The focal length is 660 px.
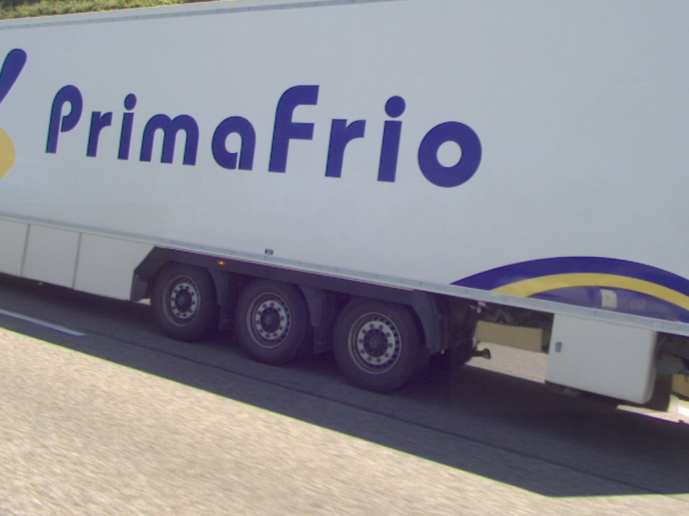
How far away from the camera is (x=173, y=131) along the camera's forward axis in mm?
8094

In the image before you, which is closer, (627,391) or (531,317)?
(627,391)

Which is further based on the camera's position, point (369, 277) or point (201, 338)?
point (201, 338)

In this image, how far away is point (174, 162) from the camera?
8.02m

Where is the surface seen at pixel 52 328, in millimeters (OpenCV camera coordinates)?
(-3415, 789, 7685)

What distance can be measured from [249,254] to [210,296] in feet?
2.89

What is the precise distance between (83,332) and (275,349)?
229cm

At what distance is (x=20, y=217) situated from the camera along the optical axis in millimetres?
9478

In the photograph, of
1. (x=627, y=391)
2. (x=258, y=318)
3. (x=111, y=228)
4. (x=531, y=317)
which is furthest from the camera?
(x=111, y=228)

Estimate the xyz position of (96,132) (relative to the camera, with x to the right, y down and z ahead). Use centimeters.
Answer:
(-333, -162, 874)

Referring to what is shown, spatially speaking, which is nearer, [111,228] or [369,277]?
[369,277]

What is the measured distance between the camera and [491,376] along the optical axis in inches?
325

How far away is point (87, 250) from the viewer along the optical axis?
881cm

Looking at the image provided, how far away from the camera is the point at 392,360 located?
6.70 metres

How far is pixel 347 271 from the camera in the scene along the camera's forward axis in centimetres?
680

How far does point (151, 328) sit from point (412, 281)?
393 centimetres

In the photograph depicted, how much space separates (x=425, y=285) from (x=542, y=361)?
7.88 feet

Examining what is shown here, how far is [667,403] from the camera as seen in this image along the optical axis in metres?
5.42

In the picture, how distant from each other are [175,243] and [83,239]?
1.72 m

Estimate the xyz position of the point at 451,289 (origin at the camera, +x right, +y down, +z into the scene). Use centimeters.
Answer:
(99, 27, 624)

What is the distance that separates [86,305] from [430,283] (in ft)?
19.2

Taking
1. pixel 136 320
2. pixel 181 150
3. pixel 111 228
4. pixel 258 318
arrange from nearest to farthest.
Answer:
1. pixel 258 318
2. pixel 181 150
3. pixel 111 228
4. pixel 136 320

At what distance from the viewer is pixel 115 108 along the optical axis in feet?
28.2
